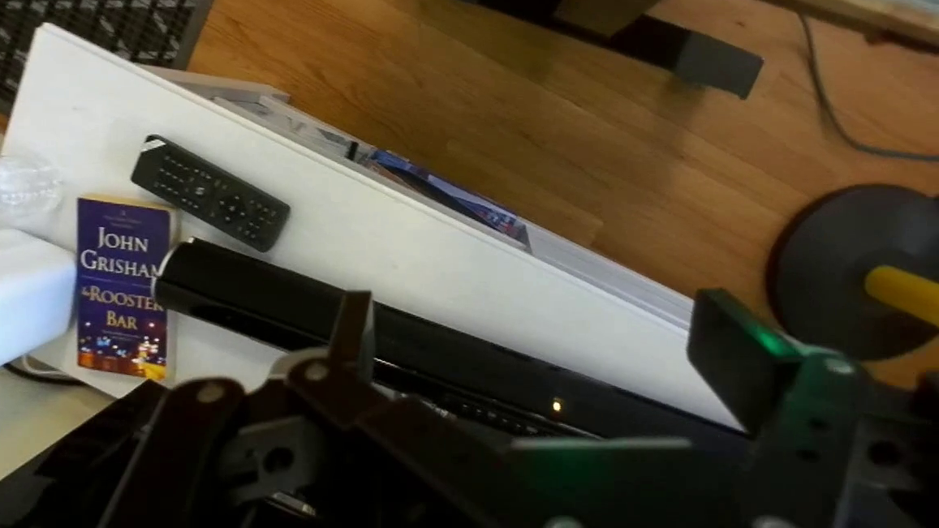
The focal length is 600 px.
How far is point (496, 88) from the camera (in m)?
1.183
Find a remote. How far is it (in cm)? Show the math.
Location: (176, 173)
Opposite edges: (139, 155), (280, 232)
Span in pixels = sqrt((280 - 139)^2 + (232 - 155)^2) = 161 px
Real span ≈ 16.5 cm
Distance from the camera = focal length * real span / span in pixels = 600 * 16.5 / 161 = 61.5 cm
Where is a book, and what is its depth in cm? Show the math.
Location: (125, 229)
Opposite edges: (122, 374), (127, 200)
Span in pixels = sqrt((127 - 122)^2 + (374 - 200)^2) = 174 px
Real span ≈ 19.9 cm
Distance from the camera = focal length * real span / span in pixels = 600 * 19.9 / 174 = 68.6 cm
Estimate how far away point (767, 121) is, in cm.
112.1
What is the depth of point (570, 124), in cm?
117.5
